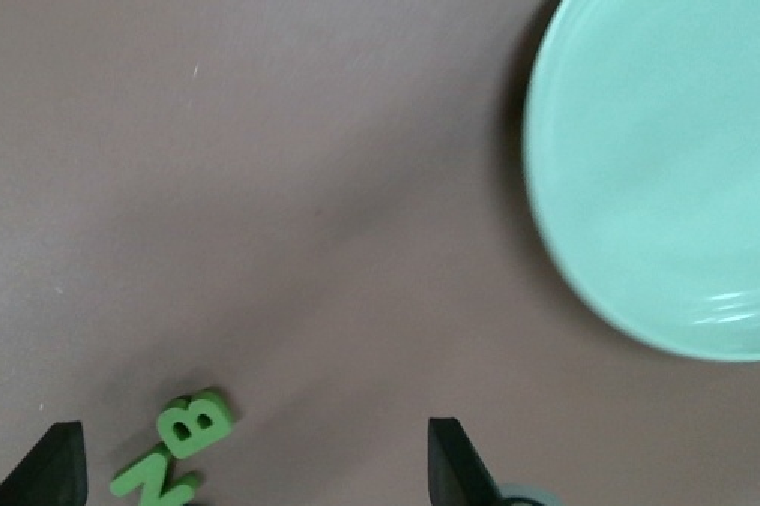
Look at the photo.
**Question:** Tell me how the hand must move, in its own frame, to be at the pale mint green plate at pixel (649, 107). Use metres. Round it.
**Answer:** 0.16 m to the right, 0.10 m up, 0.09 m forward

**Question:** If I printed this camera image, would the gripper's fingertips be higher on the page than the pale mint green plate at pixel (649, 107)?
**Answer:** no

